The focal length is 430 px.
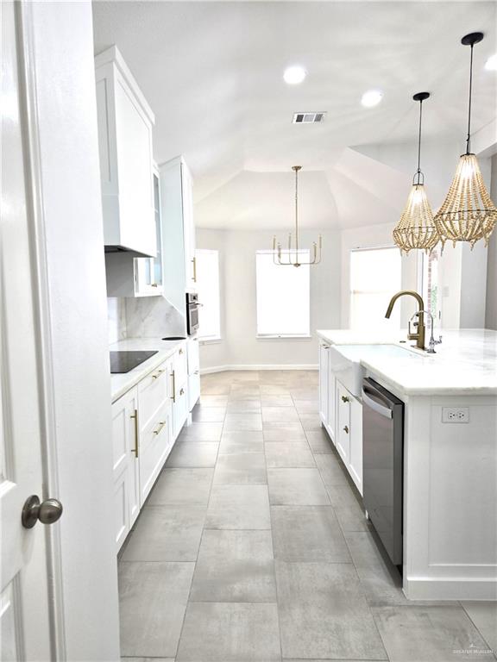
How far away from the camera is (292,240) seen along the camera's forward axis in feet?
23.7

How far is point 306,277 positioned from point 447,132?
11.1 ft

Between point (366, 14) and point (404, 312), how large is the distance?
13.8 feet

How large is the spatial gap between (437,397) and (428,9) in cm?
216

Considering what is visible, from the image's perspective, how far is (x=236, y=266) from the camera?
7.20 metres

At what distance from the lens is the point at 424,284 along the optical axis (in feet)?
18.2

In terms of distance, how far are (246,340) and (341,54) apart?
5031 millimetres

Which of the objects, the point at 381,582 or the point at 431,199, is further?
the point at 431,199

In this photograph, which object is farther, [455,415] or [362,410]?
[362,410]

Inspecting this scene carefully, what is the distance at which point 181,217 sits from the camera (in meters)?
4.20

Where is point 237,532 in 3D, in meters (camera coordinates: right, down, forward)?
(-0.06, 1.15, 2.42)

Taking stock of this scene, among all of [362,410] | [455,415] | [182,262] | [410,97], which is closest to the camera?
[455,415]

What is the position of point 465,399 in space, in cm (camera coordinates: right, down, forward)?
(93, 29, 182)

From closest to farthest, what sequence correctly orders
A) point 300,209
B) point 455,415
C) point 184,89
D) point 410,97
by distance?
point 455,415, point 184,89, point 410,97, point 300,209

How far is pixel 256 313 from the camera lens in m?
7.30

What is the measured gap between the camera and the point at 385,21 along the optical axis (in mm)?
2445

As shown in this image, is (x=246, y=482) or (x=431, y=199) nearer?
(x=246, y=482)

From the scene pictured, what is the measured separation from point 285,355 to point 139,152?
5.05m

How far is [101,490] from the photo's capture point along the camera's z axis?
1.16 m

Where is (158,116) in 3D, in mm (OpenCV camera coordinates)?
(-691, -1643, 3262)

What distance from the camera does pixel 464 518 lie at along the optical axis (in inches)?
72.4

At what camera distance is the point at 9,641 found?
742mm

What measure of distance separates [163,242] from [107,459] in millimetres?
3299
